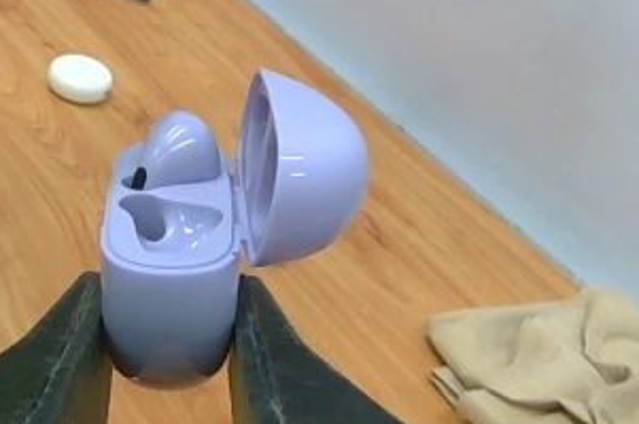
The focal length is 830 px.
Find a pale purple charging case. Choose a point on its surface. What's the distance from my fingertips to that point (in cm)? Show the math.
Where the fingertips would meet: pixel (172, 296), depth ≈ 14.9 cm
Pale purple charging case: pixel (175, 240), depth ≈ 12.0 cm
Ahead = object depth - fingertip depth = 12.0 - 14.9 = -2.9 cm
Right of the fingertips ≈ 0.2 cm
Down from the fingertips ≈ -1.2 cm
Distance = sqrt(ahead^2 + right^2 + down^2) = sqrt((-2.9)^2 + 0.2^2 + (-1.2)^2) = 3.1 cm
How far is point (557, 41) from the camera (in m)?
0.646
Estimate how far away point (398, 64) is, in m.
0.774
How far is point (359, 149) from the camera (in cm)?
12.2
